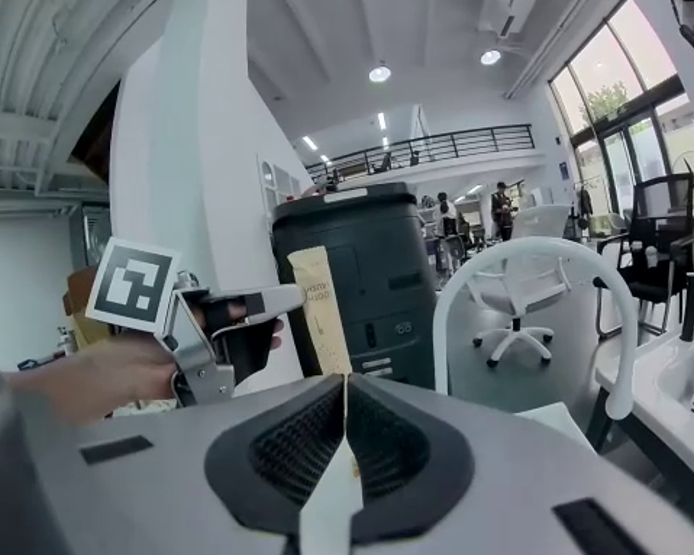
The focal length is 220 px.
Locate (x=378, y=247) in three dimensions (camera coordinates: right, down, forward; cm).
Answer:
(10.0, -9.6, 68.0)

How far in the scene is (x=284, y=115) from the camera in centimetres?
467.8

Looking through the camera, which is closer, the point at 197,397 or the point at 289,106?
the point at 197,397

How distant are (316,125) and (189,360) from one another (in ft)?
20.710

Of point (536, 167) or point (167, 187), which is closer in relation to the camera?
point (167, 187)

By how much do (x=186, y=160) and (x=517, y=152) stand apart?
21.672 feet

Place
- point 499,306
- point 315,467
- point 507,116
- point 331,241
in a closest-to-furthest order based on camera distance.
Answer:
point 315,467 < point 331,241 < point 499,306 < point 507,116

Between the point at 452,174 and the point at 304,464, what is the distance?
596.2cm

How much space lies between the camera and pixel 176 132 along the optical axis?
0.383 metres

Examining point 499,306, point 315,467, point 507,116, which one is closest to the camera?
point 315,467

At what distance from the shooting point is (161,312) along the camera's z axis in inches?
5.10

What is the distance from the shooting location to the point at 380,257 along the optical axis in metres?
0.683

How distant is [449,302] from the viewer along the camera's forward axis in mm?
218

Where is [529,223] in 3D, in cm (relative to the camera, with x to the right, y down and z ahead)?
(84.6, -24.4, 82.4)

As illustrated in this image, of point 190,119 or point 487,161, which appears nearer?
point 190,119

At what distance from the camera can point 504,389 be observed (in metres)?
0.911

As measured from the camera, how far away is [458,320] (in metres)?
1.969

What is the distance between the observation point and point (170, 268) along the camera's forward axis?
0.460 ft

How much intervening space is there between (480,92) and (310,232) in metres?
6.577

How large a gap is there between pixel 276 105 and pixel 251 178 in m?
5.707

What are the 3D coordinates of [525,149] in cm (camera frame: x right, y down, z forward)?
(445.5, -316.3, 407.3)

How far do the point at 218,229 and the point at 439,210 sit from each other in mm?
4177

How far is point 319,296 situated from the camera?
0.835 feet
